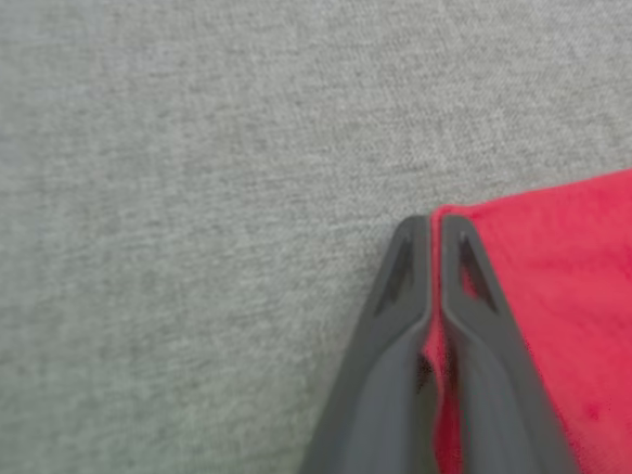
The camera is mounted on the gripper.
Checking the surface at (622, 391) against the surface at (189, 65), the farther from the camera turns out to be the surface at (189, 65).
A straight line from the surface at (258, 320) to the surface at (189, 65) would be 6 cm long.
Checking the surface at (436, 3) against the surface at (258, 320), the farther from the camera turns out to be the surface at (436, 3).
From the viewpoint of this photo, the surface at (43, 170) is 11 cm away.
From the lens, the surface at (80, 357) is about 10 cm away.
From the surface at (43, 170) to the surface at (441, 241) it is 7 cm.
Straight-line distance, the surface at (622, 391) to the surface at (436, 3): 10 cm.
